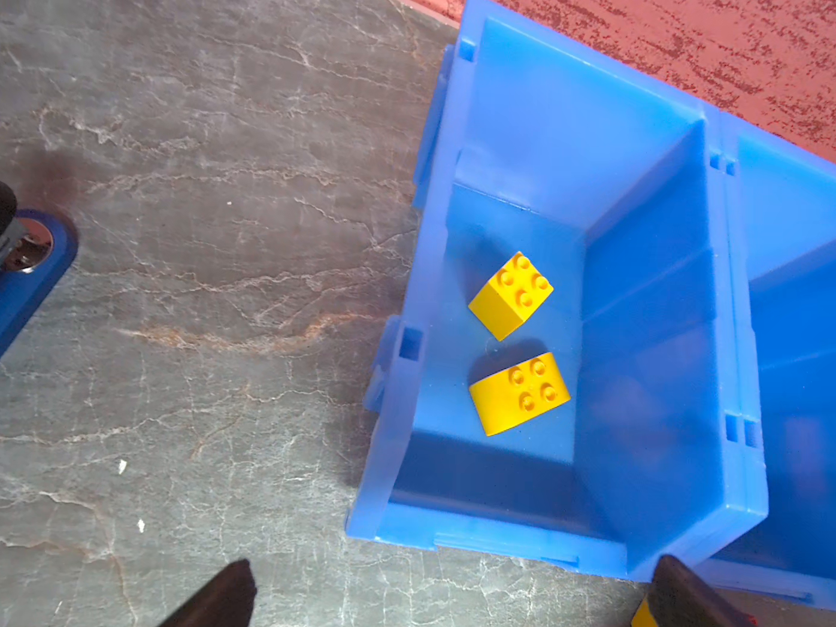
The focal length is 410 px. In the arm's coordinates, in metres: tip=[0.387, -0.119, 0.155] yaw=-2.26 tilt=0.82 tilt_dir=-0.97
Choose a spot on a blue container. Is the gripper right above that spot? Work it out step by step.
Blue container: pixel (566, 152)
Spot straight below the gripper: (390, 541)
Gap right in the image ≈ 0.102 m
Gap up in the image ≈ 0.208 m
Image right, in the arm's axes = (cos(yaw), sin(yaw)) = (cos(-2.26), sin(-2.26)) = (-0.636, -0.772)
Image up, in the arm's axes = (-sin(yaw), cos(yaw)) = (0.772, -0.636)
Move = gap right × image right + gap up × image up = 0.102 × (-0.636, -0.772) + 0.208 × (0.772, -0.636) = (0.096, -0.211) m
Goal = tip + move = (0.387, -0.119) + (0.096, -0.211) = (0.483, -0.330) m
Length of the move = √(0.096² + (-0.211)²) = 0.232 m
Lined up (within 0.02 m)? 0.232 ≥ 0.02, so no
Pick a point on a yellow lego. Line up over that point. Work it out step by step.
Yellow lego: pixel (518, 289)
Spot straight below the gripper: (390, 541)
Gap right in the image ≈ 0.074 m
Gap up in the image ≈ 0.127 m
Image right, in the arm's axes = (cos(yaw), sin(yaw)) = (cos(-2.26), sin(-2.26)) = (-0.636, -0.772)
Image up, in the arm's axes = (-sin(yaw), cos(yaw)) = (0.772, -0.636)
Move = gap right × image right + gap up × image up = 0.074 × (-0.636, -0.772) + 0.127 × (0.772, -0.636) = (0.051, -0.138) m
Goal = tip + move = (0.387, -0.119) + (0.051, -0.138) = (0.438, -0.257) m
Length of the move = √(0.051² + (-0.138)²) = 0.147 m
Lined up before moving (within 0.02 m)? 0.147 ≥ 0.02, so no
